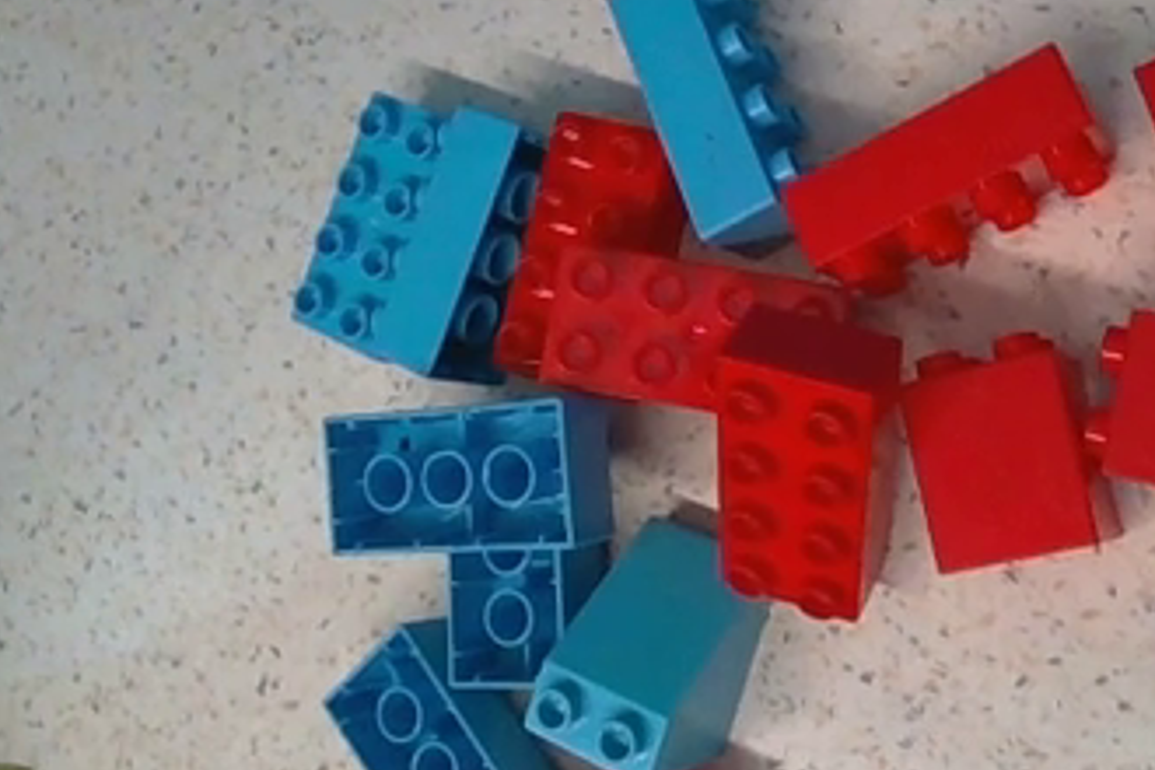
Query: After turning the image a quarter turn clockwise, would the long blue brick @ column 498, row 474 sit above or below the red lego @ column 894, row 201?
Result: above
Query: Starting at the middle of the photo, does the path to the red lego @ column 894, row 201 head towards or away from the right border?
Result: towards
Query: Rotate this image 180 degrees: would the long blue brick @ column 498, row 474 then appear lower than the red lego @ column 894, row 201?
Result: no
